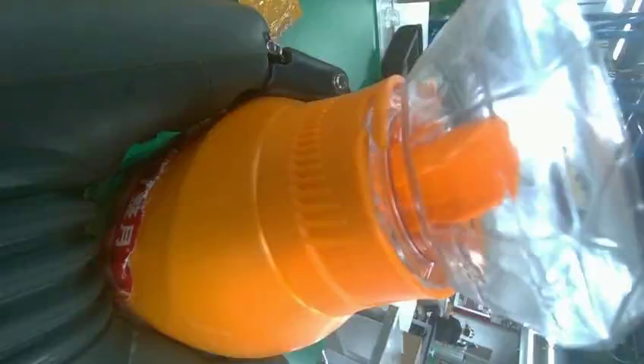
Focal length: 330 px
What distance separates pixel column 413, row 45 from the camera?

87.4 centimetres

